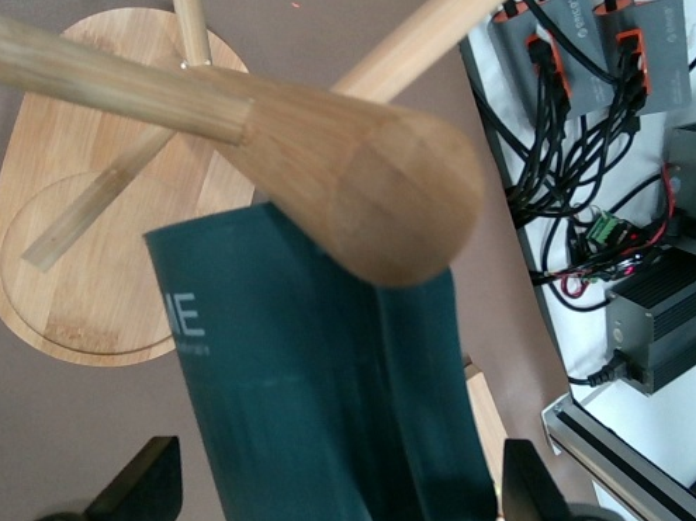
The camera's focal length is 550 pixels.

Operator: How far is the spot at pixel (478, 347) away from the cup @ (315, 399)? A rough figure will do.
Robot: About 41 centimetres.
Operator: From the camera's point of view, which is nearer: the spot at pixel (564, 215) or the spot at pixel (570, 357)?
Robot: The spot at pixel (564, 215).
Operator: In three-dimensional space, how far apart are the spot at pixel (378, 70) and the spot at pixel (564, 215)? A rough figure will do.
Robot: About 37 centimetres.
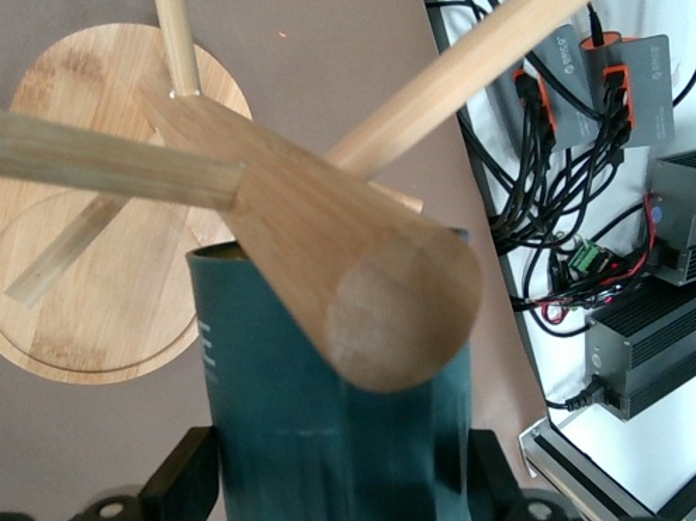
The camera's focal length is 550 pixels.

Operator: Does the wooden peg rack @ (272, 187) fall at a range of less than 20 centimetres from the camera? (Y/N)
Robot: Y.
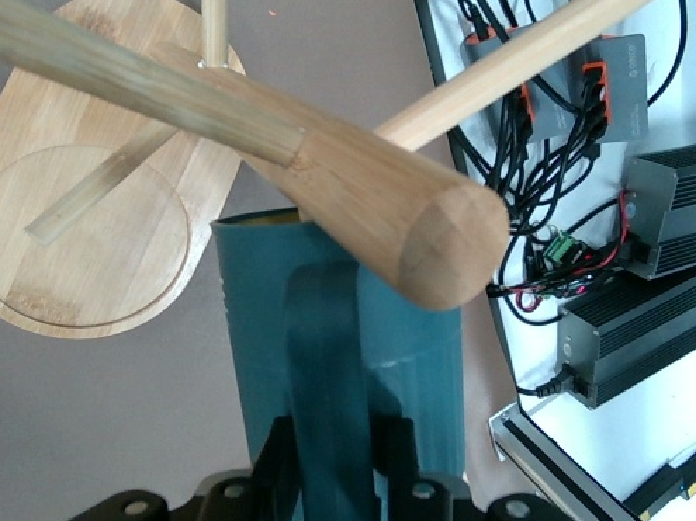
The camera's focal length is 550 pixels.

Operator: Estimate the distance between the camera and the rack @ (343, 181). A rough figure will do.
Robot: About 11 centimetres.
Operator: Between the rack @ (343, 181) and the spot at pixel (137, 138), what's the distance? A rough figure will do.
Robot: About 15 centimetres.
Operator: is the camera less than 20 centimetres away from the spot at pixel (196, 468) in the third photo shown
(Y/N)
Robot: N.
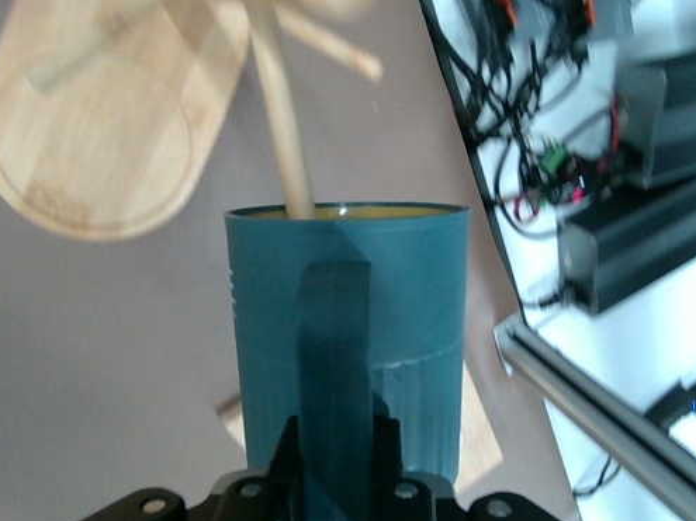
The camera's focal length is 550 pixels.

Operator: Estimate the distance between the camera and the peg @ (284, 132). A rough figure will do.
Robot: About 33 centimetres.
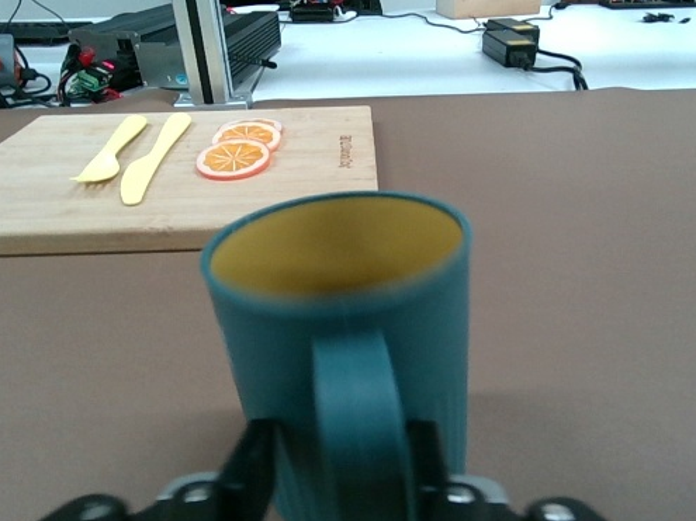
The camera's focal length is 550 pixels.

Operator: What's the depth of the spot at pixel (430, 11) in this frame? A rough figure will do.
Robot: About 116 centimetres.
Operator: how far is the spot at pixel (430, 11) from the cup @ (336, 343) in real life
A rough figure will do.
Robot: About 118 centimetres.
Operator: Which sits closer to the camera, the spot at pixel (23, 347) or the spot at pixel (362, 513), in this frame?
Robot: The spot at pixel (362, 513).
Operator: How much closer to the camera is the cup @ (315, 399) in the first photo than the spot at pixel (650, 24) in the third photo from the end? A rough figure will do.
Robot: 37 centimetres.
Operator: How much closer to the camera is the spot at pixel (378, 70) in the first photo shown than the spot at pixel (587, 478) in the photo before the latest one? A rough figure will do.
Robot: 79 centimetres.
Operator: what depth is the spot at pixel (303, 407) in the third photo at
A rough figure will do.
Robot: About 13 centimetres.
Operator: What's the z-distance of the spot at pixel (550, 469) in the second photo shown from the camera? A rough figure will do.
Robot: About 56 centimetres.
